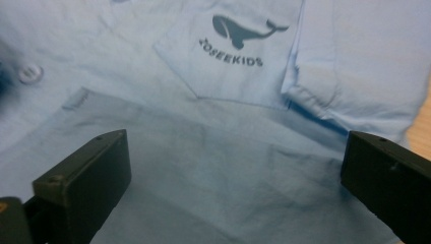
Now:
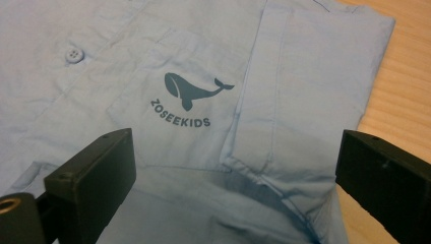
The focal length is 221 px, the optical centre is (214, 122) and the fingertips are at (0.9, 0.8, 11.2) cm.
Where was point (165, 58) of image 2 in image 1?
[212, 1]
